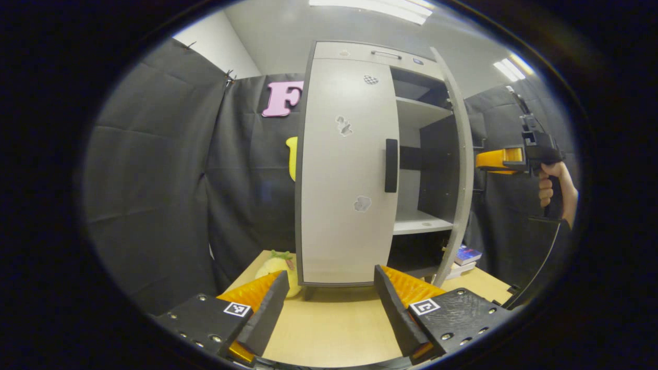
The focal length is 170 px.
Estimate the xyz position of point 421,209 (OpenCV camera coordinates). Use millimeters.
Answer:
(432, 130, 690)

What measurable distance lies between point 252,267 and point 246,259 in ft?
0.807

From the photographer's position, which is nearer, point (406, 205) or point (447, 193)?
point (447, 193)

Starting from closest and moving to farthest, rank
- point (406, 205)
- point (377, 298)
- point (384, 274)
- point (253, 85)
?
point (384, 274) < point (377, 298) < point (406, 205) < point (253, 85)

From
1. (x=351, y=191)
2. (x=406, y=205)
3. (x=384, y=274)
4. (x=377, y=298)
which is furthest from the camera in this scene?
(x=406, y=205)

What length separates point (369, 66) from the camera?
1.260 feet

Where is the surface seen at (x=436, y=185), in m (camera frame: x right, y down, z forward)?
(0.442, -0.001, 0.587)

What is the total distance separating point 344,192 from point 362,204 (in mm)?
58

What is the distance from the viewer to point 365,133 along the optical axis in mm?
401

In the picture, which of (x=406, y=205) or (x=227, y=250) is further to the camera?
(x=227, y=250)

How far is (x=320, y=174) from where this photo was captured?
16.22 inches

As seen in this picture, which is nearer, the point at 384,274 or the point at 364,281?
the point at 384,274

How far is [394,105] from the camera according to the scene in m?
0.393

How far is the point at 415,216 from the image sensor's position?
0.609m

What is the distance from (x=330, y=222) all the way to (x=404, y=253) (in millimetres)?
392

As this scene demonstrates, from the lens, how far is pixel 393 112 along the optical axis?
1.293 ft

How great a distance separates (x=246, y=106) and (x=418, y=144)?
1.002m

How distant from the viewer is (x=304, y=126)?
0.402 metres

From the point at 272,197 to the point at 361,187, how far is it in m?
0.639

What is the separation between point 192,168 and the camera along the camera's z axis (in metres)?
0.663

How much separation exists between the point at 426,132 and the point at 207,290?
151.8cm

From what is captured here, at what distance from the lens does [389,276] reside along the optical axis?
0.114 meters

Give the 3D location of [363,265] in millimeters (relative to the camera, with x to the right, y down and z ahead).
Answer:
(101, 268, 430)
